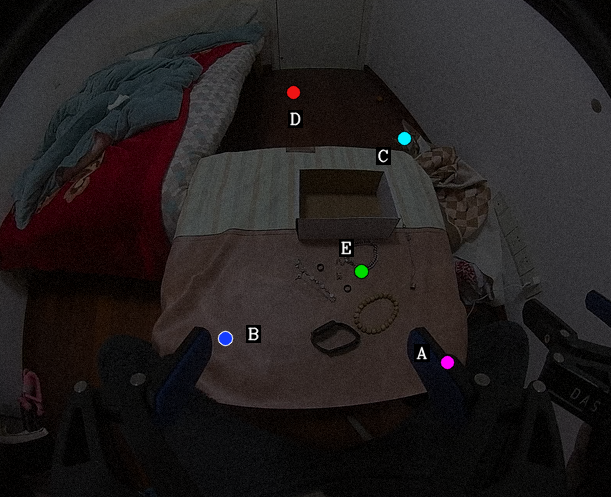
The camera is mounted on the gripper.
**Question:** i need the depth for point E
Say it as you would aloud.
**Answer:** Four hundred nineteen millimetres.

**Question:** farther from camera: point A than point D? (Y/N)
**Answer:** N.

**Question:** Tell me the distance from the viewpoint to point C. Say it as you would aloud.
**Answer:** One thousand three hundred thirty-nine millimetres.

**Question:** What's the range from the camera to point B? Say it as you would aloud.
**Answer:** Three hundred fifty-eight millimetres.

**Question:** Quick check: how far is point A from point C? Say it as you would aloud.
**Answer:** One thousand five hundred ninety-two millimetres.

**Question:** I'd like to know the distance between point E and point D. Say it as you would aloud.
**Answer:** One thousand seven hundred seventy-eight millimetres.

